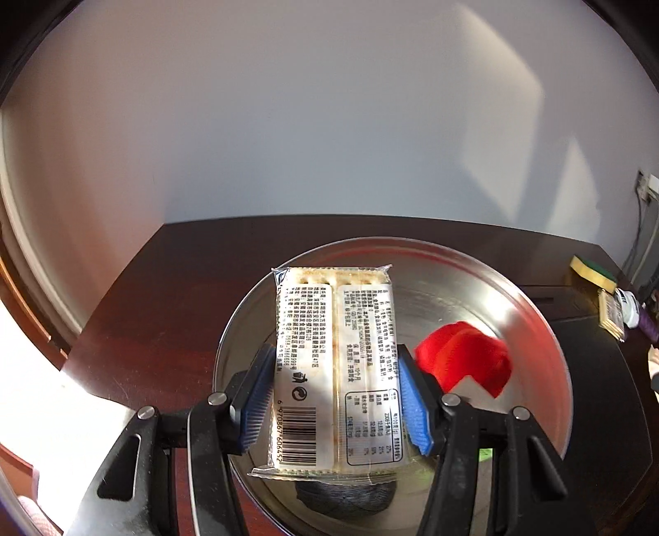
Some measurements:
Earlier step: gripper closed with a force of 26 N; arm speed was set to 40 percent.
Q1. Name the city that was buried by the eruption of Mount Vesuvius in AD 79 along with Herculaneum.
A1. Pompeii

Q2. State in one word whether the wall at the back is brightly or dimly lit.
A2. Brightly

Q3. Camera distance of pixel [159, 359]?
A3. roughly 216 mm

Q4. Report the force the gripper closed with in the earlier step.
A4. 26 N

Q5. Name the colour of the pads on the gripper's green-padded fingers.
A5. The pads are blue, not green.

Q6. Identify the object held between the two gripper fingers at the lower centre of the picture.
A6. It is a clear-wrapped packet of crackers or biscuits with printed labels and a barcode.

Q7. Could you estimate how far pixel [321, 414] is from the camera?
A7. roughly 92 mm

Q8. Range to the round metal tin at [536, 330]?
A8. roughly 166 mm

